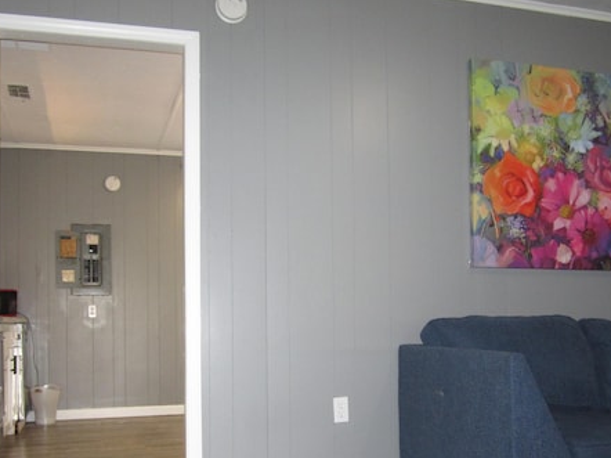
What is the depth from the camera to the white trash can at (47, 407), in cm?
542.6
